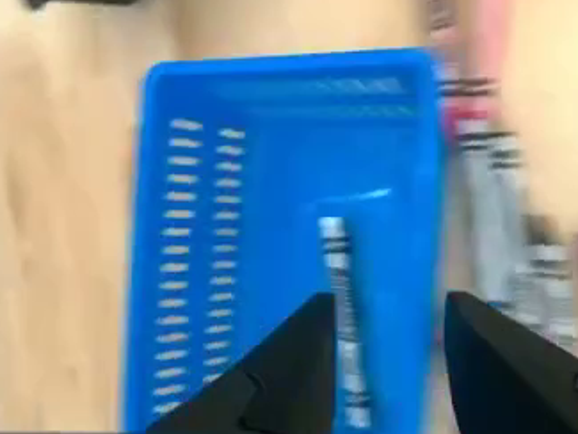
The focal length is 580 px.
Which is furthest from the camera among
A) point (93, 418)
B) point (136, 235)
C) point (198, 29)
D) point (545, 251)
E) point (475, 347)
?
point (93, 418)

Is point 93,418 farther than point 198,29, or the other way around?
point 93,418

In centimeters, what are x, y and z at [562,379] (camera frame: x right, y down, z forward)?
(3.3, 2.0, 6.8)

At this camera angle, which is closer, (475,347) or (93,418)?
(475,347)

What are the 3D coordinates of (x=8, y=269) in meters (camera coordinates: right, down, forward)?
(-0.163, 0.031, 0.352)

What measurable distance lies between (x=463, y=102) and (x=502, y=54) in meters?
0.023

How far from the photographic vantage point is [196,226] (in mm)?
239

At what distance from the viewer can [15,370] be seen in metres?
0.347

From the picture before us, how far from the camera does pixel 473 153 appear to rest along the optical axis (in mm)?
203

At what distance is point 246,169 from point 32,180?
153 millimetres

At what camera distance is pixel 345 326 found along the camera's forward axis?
0.745 ft

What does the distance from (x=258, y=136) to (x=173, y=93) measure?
4.6 centimetres

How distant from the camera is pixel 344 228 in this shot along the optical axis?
23.2cm

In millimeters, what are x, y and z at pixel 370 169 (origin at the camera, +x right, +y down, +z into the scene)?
(33, -19, 229)

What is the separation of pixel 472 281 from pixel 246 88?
0.356ft

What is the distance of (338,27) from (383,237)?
0.090 meters

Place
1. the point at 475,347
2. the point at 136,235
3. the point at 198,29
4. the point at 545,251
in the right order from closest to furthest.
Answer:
the point at 475,347, the point at 545,251, the point at 136,235, the point at 198,29

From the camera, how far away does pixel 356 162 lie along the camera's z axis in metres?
0.232

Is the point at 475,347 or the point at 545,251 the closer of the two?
the point at 475,347

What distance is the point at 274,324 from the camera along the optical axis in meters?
0.252

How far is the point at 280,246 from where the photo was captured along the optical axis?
0.823ft

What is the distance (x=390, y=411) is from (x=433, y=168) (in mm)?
108

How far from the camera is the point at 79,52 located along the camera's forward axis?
32.3 centimetres
